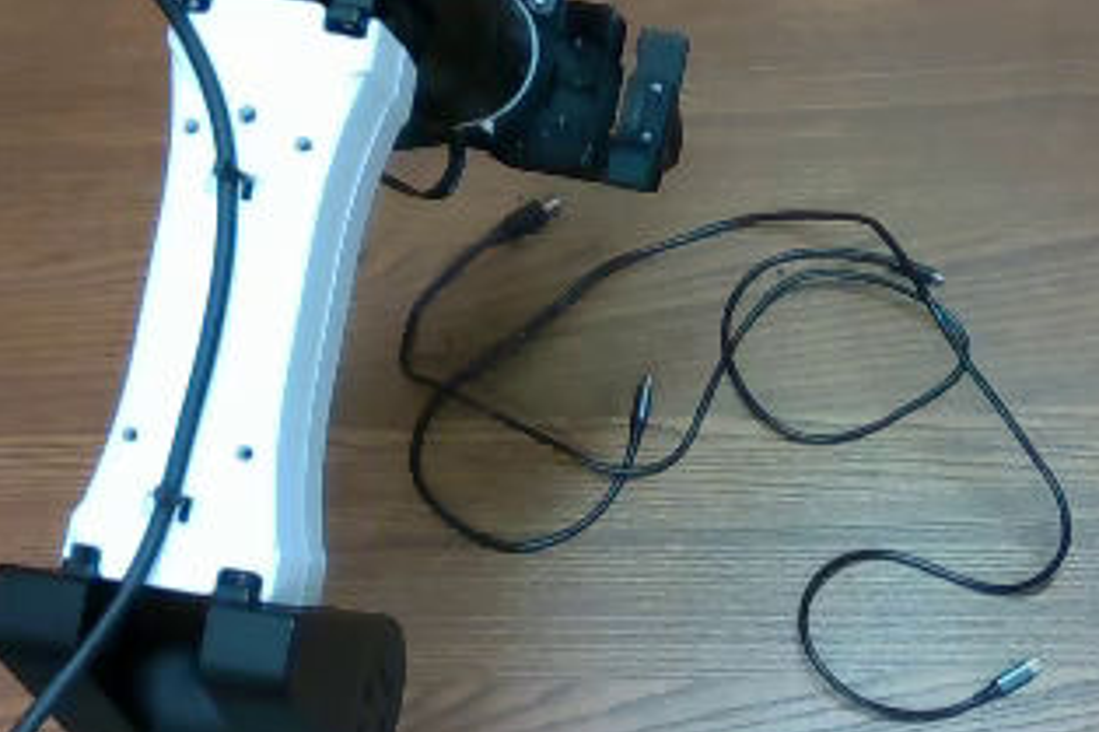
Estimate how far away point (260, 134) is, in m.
0.47
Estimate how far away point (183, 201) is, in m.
0.47
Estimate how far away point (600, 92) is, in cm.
64.2
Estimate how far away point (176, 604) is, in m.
0.53
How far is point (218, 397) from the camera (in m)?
0.46
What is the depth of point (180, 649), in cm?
51.4
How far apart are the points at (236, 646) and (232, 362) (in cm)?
8.2
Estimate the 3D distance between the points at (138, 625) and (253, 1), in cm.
20.1
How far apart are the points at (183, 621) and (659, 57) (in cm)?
30.0
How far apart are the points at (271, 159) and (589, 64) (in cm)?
20.3
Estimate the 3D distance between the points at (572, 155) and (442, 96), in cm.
6.2
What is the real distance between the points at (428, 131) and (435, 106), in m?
0.05
